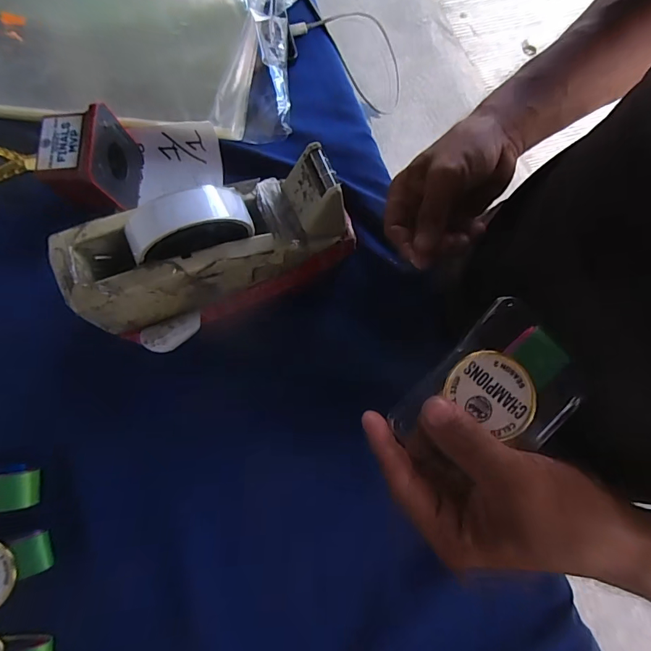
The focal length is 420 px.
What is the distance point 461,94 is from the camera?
4.833ft

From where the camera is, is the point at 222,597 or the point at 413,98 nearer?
the point at 222,597

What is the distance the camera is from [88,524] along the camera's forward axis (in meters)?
0.347

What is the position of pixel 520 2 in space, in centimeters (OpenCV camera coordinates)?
(83.4, -137.4, 167.2)

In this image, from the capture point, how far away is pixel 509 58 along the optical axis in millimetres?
1609

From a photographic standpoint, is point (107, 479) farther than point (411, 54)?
No

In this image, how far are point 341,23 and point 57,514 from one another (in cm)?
152.5

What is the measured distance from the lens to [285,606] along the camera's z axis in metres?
0.357

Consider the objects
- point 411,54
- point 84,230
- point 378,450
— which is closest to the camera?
point 378,450

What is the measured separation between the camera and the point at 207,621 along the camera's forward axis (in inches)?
13.56

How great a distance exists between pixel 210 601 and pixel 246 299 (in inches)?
9.73

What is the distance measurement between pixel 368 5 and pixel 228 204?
5.168 ft

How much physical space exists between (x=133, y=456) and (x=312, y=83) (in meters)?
0.396

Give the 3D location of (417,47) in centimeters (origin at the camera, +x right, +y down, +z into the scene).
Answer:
(32.9, -99.1, 141.8)

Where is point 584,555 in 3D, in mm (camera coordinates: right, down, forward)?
(126, 111, 202)

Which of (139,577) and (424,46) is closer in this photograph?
(139,577)

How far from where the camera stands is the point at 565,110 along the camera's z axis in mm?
319

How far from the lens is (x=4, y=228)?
1.275 feet

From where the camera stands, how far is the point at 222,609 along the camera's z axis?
34.9 centimetres

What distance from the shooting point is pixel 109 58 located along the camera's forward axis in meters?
0.403

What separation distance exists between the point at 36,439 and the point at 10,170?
0.234 m

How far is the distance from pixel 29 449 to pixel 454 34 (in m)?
1.923

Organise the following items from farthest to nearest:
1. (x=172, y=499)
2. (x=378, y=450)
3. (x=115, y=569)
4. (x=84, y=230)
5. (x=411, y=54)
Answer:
(x=411, y=54) → (x=172, y=499) → (x=115, y=569) → (x=84, y=230) → (x=378, y=450)
